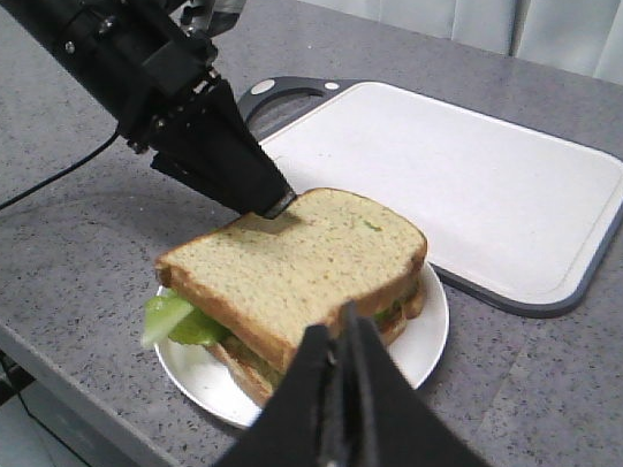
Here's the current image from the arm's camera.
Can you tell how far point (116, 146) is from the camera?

Depth: 53.7 cm.

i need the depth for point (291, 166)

I'd say 50.5 cm.

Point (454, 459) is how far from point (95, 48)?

Roughly 29.3 cm in a straight line.

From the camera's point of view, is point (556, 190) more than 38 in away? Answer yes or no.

no

